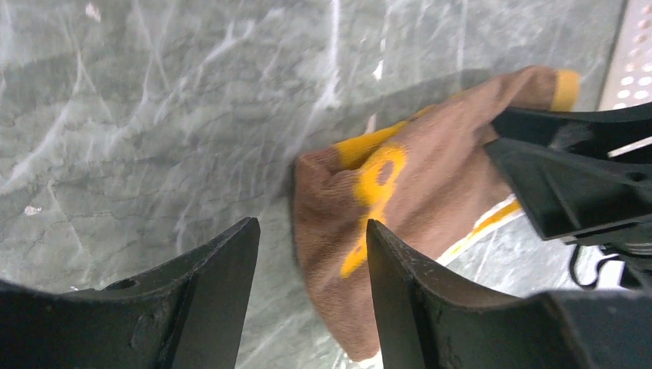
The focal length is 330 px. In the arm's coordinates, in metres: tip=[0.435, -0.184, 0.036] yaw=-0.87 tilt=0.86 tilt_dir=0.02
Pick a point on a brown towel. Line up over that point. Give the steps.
Brown towel: at (408, 176)
Where the gripper would land: (280, 208)
Error right in the picture: about 0.077 m
Error up in the picture: about 0.011 m
Picture right, in the arm's axes = (cos(yaw), sin(yaw)) = (cos(-0.87), sin(-0.87)) = (0.645, -0.764)
Picture up, in the arm's axes = (-sin(yaw), cos(yaw)) = (0.764, 0.645)
Move = error right * picture right + error up * picture up = 0.077 * (0.645, -0.764) + 0.011 * (0.764, 0.645) = (0.058, -0.052) m
New position = tip + move = (0.435, -0.184) + (0.058, -0.052) = (0.493, -0.236) m
Length of the move = sqrt(0.058^2 + (-0.052)^2) = 0.078 m
Already lined up (within 0.02 m)? 0.078 >= 0.02, so no
